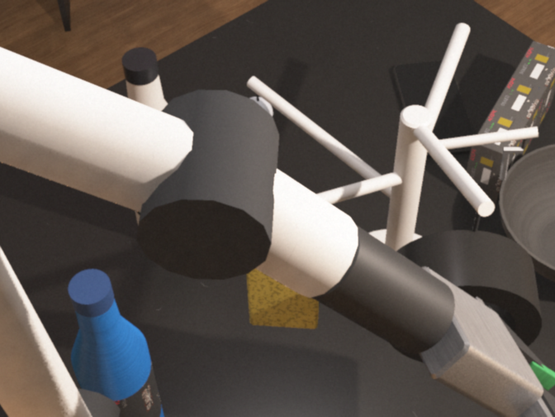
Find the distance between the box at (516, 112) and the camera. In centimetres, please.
98.3 cm.

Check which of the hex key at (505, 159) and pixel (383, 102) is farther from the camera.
Pixel (383, 102).

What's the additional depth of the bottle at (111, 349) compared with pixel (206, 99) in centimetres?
30.7 cm.

